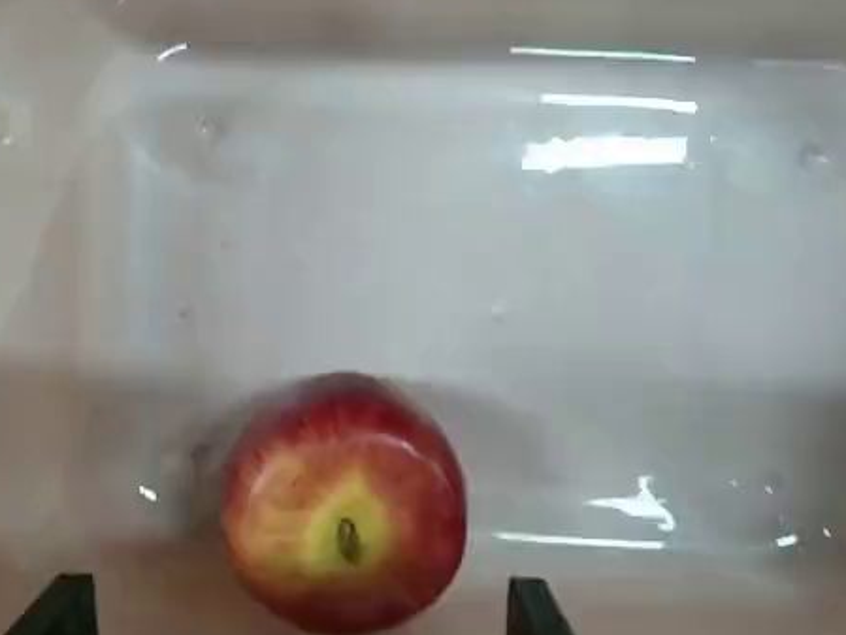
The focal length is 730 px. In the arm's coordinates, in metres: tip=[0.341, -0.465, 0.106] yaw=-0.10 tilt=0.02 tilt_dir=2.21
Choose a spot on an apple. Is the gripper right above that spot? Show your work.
Apple: pixel (347, 504)
Where the gripper would land: (319, 517)
Error right in the image: about 0.008 m
Error up in the image: about 0.005 m
Image right, in the arm's axes = (cos(yaw), sin(yaw)) = (cos(-0.10), sin(-0.10)) = (0.995, -0.100)
Image up, in the arm's axes = (-sin(yaw), cos(yaw)) = (0.100, 0.995)
Move = error right * image right + error up * image up = 0.008 * (0.995, -0.100) + 0.005 * (0.100, 0.995) = (0.008, 0.004) m
Goal = tip + move = (0.341, -0.465) + (0.008, 0.004) = (0.349, -0.461) m
Length of the move = sqrt(0.008^2 + 0.004^2) = 0.009 m
Lined up (within 0.02 m)? 0.009 < 0.02, so yes
